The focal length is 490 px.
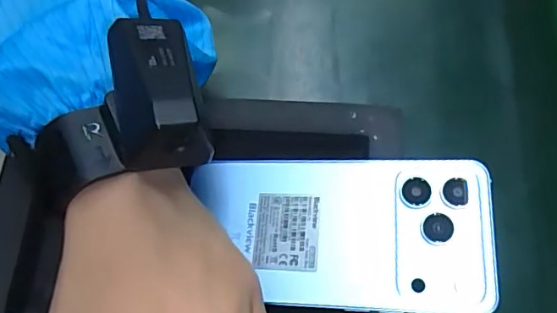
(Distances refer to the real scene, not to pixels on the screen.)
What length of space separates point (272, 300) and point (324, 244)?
0.128 ft

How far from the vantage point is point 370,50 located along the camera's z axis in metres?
0.364

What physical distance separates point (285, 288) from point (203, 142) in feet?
0.339

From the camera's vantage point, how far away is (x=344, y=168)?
0.264 m

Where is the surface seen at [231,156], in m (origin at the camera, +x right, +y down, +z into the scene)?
(-0.027, 0.000, 0.285)

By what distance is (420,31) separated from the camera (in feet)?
1.223

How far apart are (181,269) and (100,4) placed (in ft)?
0.421

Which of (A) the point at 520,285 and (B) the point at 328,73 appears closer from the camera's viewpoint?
(A) the point at 520,285

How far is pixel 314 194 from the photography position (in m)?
0.267

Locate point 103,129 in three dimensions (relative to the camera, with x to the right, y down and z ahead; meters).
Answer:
(-0.075, -0.012, 0.216)

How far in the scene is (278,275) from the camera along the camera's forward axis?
0.851 feet

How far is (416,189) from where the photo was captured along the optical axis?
0.816 ft

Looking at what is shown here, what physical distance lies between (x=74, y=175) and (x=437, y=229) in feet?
0.556

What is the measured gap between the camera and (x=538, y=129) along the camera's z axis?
0.351 m

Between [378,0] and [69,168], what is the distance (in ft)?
0.902

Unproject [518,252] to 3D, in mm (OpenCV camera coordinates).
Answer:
(159, 64, 317)

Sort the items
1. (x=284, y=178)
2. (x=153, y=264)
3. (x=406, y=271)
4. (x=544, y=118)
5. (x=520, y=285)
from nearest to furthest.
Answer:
(x=153, y=264), (x=406, y=271), (x=284, y=178), (x=520, y=285), (x=544, y=118)

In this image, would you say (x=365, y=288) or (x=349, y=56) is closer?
(x=365, y=288)

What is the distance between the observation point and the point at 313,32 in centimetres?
37.0

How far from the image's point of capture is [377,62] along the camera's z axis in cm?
36.0

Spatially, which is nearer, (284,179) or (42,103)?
(42,103)

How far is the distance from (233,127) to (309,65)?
0.328 feet

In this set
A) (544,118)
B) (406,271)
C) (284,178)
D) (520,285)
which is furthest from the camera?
(544,118)
